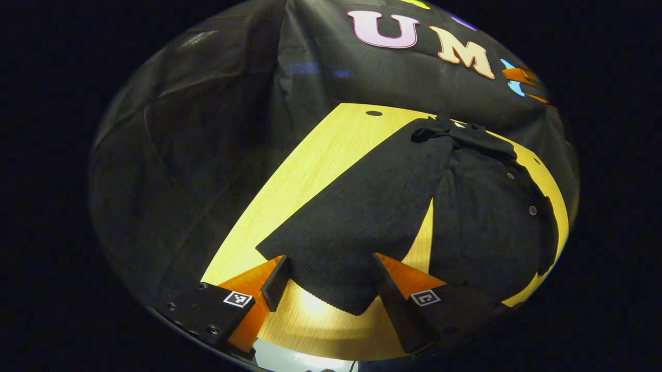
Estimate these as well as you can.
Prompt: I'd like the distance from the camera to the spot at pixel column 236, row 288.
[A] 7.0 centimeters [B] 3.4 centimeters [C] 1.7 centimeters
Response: A

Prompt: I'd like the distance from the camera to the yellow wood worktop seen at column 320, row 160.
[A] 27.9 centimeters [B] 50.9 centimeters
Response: A

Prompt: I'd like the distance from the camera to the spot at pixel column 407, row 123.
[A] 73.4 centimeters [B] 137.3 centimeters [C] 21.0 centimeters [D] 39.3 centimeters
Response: D

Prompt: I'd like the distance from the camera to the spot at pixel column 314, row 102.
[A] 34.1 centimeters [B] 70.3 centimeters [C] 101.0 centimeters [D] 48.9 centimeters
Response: B

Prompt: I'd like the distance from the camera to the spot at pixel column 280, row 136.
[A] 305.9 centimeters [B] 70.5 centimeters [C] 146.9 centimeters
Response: B

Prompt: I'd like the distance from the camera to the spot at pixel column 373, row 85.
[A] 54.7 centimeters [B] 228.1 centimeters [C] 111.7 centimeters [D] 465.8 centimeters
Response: A

